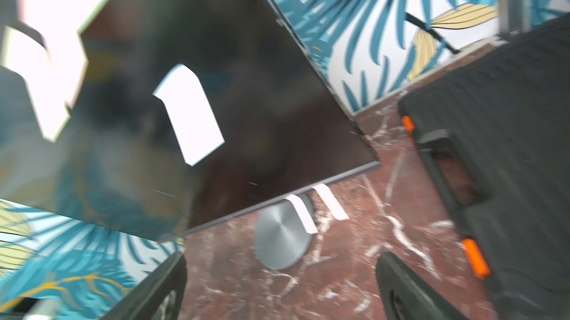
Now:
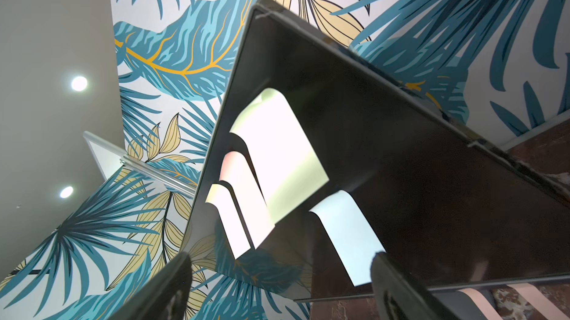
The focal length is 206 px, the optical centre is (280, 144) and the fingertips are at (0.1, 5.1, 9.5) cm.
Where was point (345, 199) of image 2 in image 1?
[186, 76]
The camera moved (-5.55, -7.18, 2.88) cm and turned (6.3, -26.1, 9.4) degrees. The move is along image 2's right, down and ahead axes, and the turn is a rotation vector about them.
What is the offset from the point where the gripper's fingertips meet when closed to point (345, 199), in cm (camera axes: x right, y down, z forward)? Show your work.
Match in image 1: (186, 76)
Lens distortion: small, but non-square pixels can throw off triangulation
Depth ≈ 17.9 cm
Right of the camera ≈ 5.7 cm
Down from the camera ≈ 4.5 cm
From the fingertips = (right, down, depth) - fingertips = (5.7, 4.5, 17.9) - (0.1, 5.1, 9.5) = (5.6, -0.6, 8.4) cm
Would closing now pinch that exact spot? no
